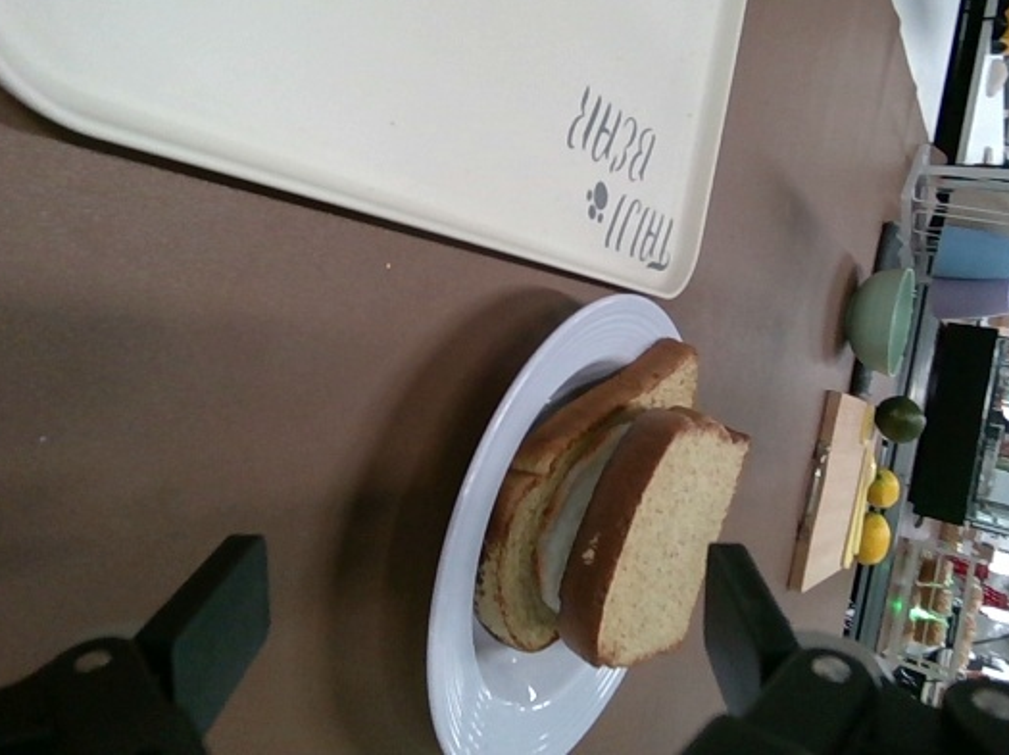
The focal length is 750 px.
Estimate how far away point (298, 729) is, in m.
0.250
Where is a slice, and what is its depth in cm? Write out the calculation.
Location: (633, 581)
Endpoints: (604, 665), (689, 414)
Size in the image = √((689 - 604)² + (665 - 414)²) = 265 px
Physical size ≈ 10.1 cm
Depth = focal length · physical size / size in the image = 750 · 10.1 / 265 = 28.6 cm
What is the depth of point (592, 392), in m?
0.337
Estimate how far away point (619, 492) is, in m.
0.277
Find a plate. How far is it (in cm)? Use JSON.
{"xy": [500, 698], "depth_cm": 30.6}
